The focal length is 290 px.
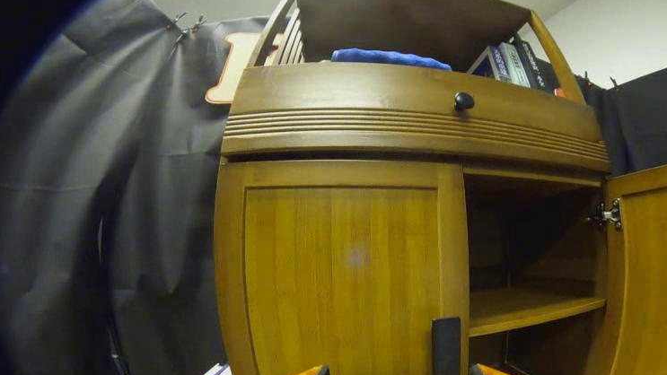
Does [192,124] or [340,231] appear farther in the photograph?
[192,124]

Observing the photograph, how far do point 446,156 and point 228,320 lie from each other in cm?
30.6

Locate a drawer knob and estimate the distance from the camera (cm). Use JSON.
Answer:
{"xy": [463, 101], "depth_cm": 29.7}

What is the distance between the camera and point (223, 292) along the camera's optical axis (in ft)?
0.84

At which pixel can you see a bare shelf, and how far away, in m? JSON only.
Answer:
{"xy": [531, 309], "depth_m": 0.295}

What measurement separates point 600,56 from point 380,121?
166.0 cm

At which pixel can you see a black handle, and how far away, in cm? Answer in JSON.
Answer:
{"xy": [446, 366], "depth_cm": 21.6}

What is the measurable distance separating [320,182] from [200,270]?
486 mm

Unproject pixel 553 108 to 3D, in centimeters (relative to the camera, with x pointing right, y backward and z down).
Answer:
(31.0, -32.2, -15.5)

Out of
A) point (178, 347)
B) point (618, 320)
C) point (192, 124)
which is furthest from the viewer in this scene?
point (192, 124)

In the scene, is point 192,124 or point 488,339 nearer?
point 488,339

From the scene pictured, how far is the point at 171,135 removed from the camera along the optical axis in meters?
0.66

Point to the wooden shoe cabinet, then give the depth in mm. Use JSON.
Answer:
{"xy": [410, 120], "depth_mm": 309}

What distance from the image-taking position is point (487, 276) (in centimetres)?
57.0

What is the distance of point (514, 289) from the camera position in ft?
1.59

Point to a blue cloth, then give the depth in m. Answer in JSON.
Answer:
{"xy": [387, 59], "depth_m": 0.364}

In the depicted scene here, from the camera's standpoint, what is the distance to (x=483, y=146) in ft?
0.98

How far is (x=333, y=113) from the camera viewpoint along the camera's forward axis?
31.2 cm

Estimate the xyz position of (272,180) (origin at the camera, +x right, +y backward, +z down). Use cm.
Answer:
(-6.3, -29.2, -0.9)

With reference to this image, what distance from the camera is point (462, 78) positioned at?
0.34 m

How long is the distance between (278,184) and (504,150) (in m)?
0.26

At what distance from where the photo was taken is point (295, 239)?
0.904ft
